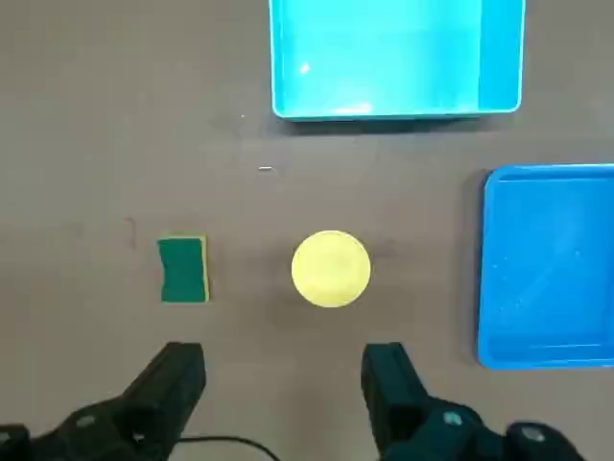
Query: Give me the longest visible dimension of the green-topped rectangular sponge at 182,254.
Result: Around 10.6 centimetres
Query: Now find how far the green-topped rectangular sponge at 182,254 is from the small round yellow bowl at 331,264.
Result: Around 23.5 centimetres
Query: Width of the green-topped rectangular sponge at 182,254 greater than 5 centimetres?
Result: Yes
Query: i wonder if the small round yellow bowl at 331,264 is wider than 20 centimetres
Result: No
